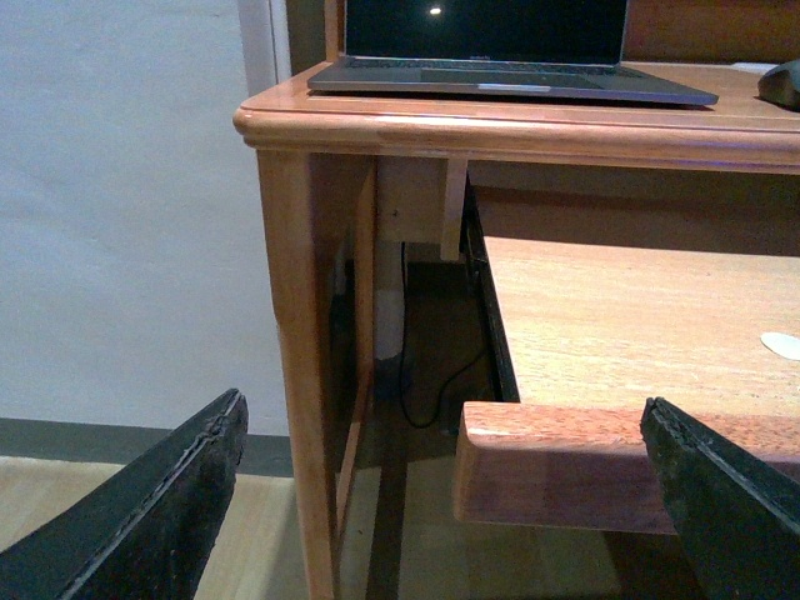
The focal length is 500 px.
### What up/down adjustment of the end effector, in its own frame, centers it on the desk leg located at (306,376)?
Down by 0.210 metres

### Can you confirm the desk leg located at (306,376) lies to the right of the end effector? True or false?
False

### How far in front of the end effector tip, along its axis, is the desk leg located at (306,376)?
0.281 metres

